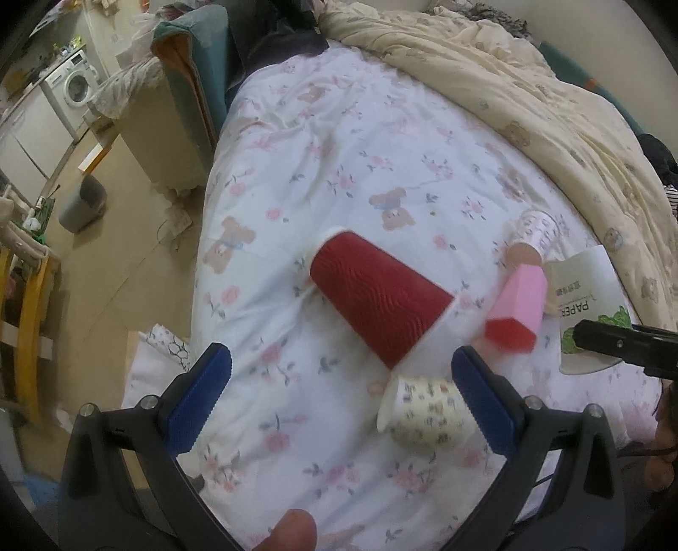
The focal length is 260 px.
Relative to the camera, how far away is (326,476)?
17.8 cm

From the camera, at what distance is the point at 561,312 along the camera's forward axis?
0.236 m

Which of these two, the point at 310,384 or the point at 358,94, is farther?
the point at 358,94

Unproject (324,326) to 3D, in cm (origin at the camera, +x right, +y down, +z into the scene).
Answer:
(-1.5, 5.3, 24.7)

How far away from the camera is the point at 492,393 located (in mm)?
72

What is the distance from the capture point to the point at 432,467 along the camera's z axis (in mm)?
193

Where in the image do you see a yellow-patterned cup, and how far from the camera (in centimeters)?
[426, 413], 16.9 centimeters

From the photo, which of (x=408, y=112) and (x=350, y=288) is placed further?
(x=408, y=112)

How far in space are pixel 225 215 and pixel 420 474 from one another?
13.69 inches

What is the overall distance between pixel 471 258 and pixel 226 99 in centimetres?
47.8

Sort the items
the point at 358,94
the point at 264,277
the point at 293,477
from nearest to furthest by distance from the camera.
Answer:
the point at 293,477 → the point at 264,277 → the point at 358,94

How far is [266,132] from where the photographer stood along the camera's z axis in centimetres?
34.1

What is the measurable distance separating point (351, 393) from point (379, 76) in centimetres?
60.2

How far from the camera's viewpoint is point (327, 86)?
1.337 ft

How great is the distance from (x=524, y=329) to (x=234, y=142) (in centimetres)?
43.9

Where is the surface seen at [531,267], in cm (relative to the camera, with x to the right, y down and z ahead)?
(22.9, -0.6, 25.3)

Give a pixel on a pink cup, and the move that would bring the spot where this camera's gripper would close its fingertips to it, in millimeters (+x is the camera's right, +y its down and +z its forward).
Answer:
(515,307), offset (176, 1, 88)

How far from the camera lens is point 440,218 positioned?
31.8cm

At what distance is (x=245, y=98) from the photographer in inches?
14.22

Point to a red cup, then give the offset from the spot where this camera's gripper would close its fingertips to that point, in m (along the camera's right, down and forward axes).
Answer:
(377, 297), offset (0.029, -0.015, 0.068)
